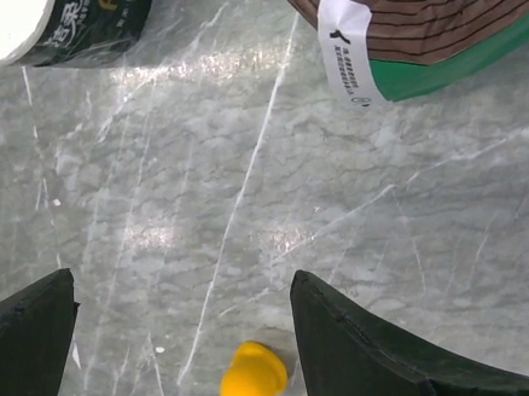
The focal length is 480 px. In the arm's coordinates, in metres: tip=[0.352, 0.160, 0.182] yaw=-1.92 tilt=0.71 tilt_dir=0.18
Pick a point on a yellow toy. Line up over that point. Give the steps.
Yellow toy: pixel (257, 376)
Going straight down, the gripper lands at: (301, 184)
Offset right in the image ~ -0.013 m
Offset up in the image ~ -0.121 m
Image right, in the arm's axes = (cos(yaw), sin(yaw)) = (cos(-1.92), sin(-1.92)) = (-0.342, -0.940)
Image up, in the arm's axes = (-sin(yaw), cos(yaw)) = (0.940, -0.342)
Move = offset right * image right + offset up * image up = -0.013 * (-0.342, -0.940) + (-0.121) * (0.940, -0.342) = (-0.109, 0.054) m
Goal = tip + move = (0.352, 0.160) + (-0.109, 0.054) = (0.243, 0.214) m
Length of the move = sqrt((-0.109)**2 + 0.054**2) = 0.122 m
Already lined up (within 0.02 m)? 0.122 >= 0.02, so no
